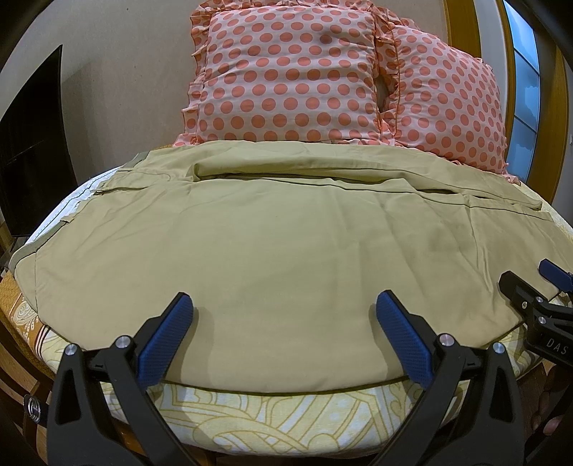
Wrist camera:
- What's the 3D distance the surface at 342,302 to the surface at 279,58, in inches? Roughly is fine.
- Best guess: 19 inches.
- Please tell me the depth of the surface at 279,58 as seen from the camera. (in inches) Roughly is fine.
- 14 inches.
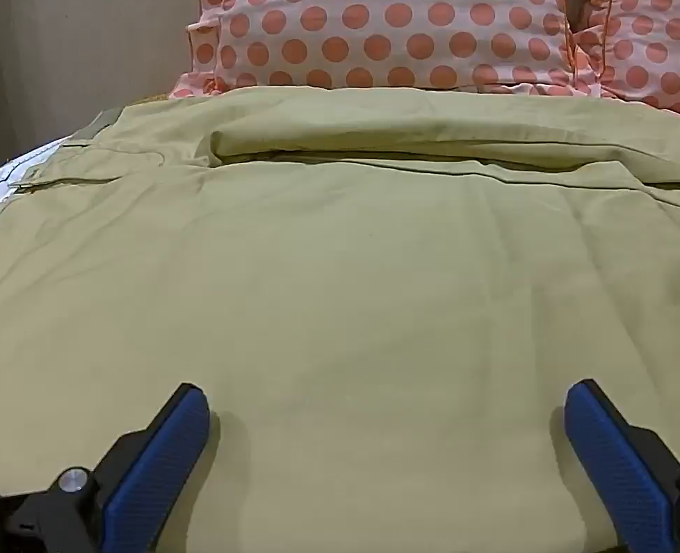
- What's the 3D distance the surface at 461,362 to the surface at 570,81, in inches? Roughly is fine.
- Best guess: 16 inches.
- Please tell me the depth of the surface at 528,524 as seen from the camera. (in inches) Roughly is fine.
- 3 inches.
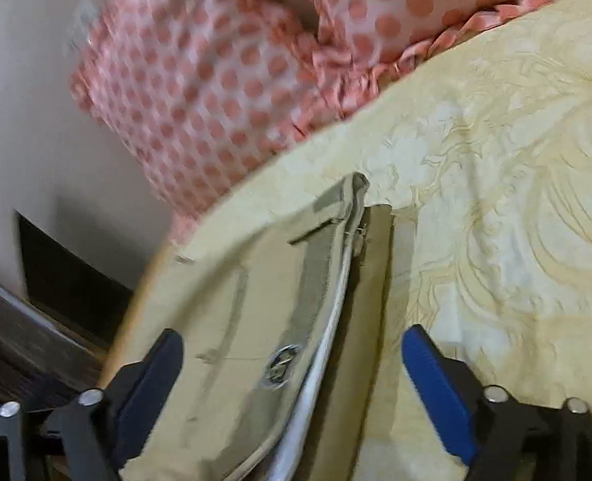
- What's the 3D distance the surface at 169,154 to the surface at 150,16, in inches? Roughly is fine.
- Best guess: 10 inches.
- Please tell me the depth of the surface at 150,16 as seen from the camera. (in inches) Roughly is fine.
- 14 inches.
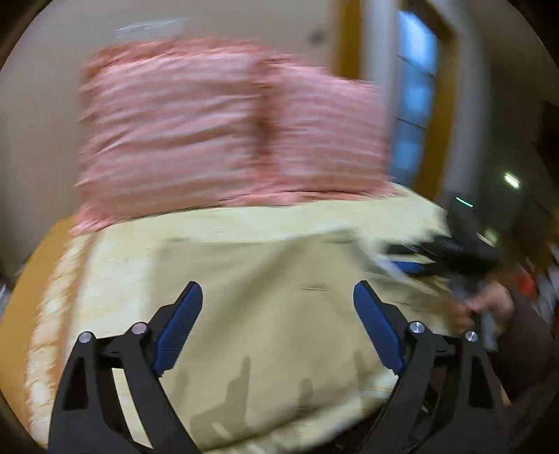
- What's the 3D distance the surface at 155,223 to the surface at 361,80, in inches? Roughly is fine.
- Best guess: 33 inches.
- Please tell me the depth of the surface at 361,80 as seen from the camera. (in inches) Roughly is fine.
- 25 inches.
